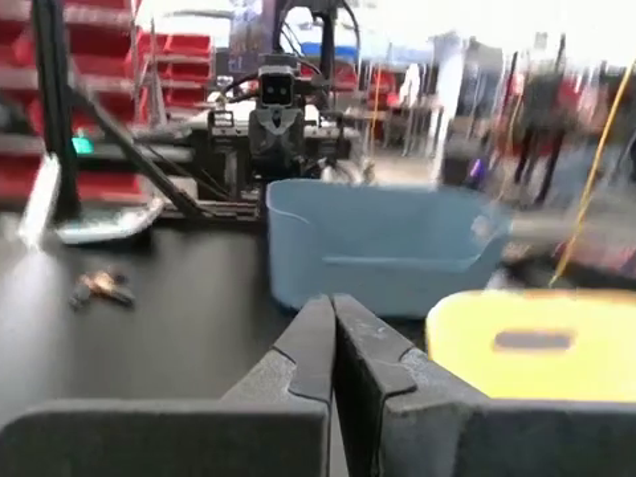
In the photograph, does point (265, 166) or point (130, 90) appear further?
point (130, 90)

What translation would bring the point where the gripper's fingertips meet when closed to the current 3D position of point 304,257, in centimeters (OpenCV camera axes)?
(-1.7, 0.1, 34.4)

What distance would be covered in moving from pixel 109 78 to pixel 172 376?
7.924ft

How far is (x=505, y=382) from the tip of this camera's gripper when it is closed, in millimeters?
236

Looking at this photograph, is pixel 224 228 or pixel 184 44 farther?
pixel 184 44

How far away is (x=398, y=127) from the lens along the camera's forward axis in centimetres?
502.5

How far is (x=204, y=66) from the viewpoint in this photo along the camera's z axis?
3.485m

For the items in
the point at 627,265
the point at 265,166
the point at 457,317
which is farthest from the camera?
the point at 627,265

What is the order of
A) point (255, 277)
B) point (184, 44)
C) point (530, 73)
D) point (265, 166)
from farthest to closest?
point (530, 73), point (184, 44), point (265, 166), point (255, 277)

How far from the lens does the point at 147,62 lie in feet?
8.585

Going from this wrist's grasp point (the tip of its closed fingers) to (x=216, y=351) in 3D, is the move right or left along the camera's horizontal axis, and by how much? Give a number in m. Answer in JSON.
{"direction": "left", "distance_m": 0.099}

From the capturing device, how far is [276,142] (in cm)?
51.9

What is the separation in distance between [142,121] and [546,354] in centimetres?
266.9

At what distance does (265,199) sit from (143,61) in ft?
7.332

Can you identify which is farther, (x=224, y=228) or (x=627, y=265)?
(x=627, y=265)

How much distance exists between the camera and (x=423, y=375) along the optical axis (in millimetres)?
66

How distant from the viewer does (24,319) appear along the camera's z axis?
1.381ft

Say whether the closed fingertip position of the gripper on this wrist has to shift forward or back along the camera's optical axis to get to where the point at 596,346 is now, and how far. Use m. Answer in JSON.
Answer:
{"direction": "forward", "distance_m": 0.198}

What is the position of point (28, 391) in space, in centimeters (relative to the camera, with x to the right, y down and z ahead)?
(-23.6, 12.5, 32.8)

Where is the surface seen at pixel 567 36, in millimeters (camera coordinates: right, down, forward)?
(2336, -1902, 4209)

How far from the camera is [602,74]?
13.369ft

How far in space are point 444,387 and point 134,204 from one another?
32.42 inches

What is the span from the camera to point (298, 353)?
0.073 m

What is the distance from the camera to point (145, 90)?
257.7 centimetres

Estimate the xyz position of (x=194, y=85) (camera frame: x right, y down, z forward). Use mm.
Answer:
(-1043, -1284, 3522)

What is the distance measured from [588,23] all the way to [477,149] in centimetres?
143.1

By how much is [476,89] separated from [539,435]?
523.0 centimetres
